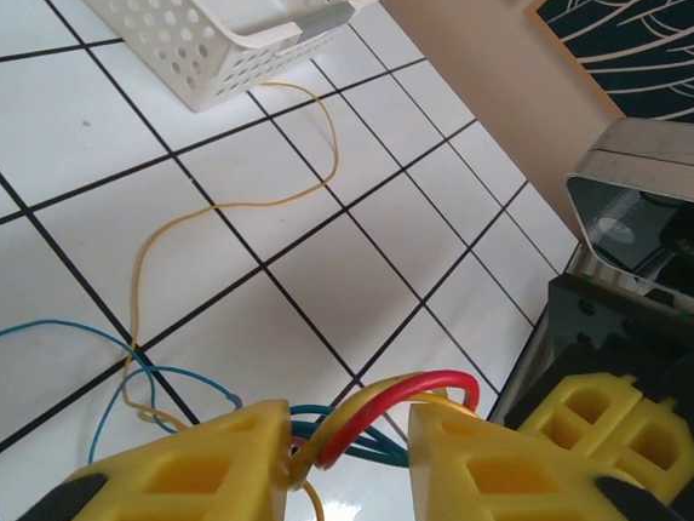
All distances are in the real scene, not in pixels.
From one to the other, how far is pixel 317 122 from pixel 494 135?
12.94 inches

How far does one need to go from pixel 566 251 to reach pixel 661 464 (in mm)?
480

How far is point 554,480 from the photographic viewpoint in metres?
0.07

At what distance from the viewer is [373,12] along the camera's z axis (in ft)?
1.90

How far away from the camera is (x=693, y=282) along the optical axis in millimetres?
126

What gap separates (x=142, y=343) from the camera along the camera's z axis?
0.26 meters

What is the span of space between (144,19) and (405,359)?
304mm

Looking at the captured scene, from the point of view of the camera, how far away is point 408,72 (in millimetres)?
559

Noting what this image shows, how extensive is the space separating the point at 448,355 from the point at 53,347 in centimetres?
27.4

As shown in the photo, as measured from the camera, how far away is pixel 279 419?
83 millimetres

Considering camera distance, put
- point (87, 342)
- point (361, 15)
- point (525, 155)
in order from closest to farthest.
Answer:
point (87, 342)
point (361, 15)
point (525, 155)

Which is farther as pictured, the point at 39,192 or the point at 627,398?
the point at 39,192

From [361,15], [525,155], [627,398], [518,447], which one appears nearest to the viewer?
[518,447]

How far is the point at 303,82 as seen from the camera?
1.449 ft

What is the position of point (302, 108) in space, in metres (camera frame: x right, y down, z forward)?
(-0.040, -0.136, 0.426)

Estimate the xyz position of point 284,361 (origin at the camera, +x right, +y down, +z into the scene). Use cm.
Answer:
(-4.0, 6.4, 30.6)

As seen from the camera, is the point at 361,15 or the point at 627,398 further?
the point at 361,15

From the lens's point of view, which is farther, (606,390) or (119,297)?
(119,297)

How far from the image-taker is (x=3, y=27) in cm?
30.1

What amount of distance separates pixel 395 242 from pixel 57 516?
36.6 centimetres

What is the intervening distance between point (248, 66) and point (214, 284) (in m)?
0.16

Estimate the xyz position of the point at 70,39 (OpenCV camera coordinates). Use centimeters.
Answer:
(-19.2, -15.4, 32.5)

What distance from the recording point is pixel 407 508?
30.6 cm
